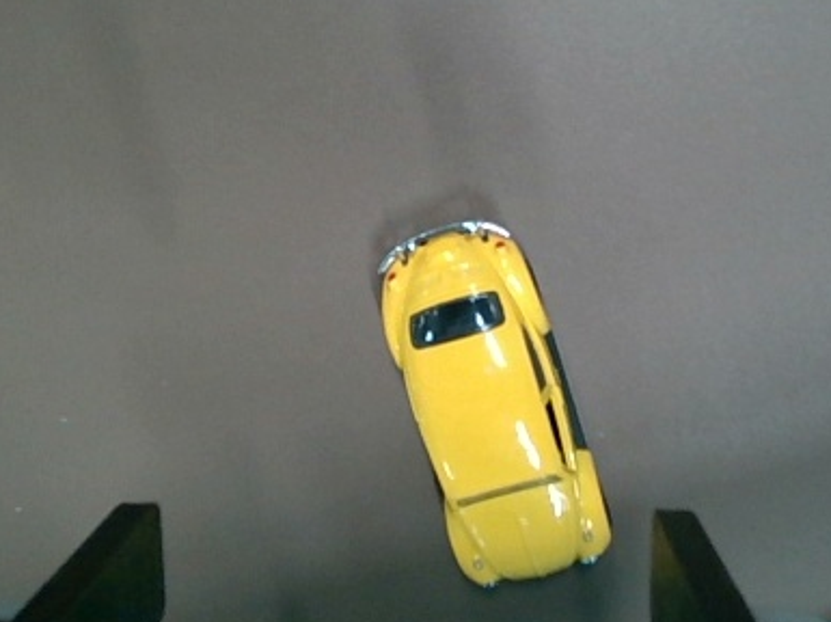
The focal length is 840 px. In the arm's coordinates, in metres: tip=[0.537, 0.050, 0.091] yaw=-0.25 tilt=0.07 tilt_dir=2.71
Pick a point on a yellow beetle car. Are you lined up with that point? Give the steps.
Yellow beetle car: at (467, 327)
Where the gripper would land: (442, 418)
Error right in the image ≈ 0.006 m
Error up in the image ≈ 0.024 m
Image right, in the arm's axes = (cos(yaw), sin(yaw)) = (cos(-0.25), sin(-0.25)) = (0.969, -0.247)
Image up, in the arm's axes = (-sin(yaw), cos(yaw)) = (0.247, 0.969)
Move = error right × image right + error up × image up = 0.006 × (0.969, -0.247) + 0.024 × (0.247, 0.969) = (0.012, 0.022) m
Goal = tip + move = (0.537, 0.050) + (0.012, 0.022) = (0.549, 0.072) m
Distance to move = √(0.012² + 0.022²) = 0.025 m
Lined up (within 0.02 m)? 0.025 ≥ 0.02, so no
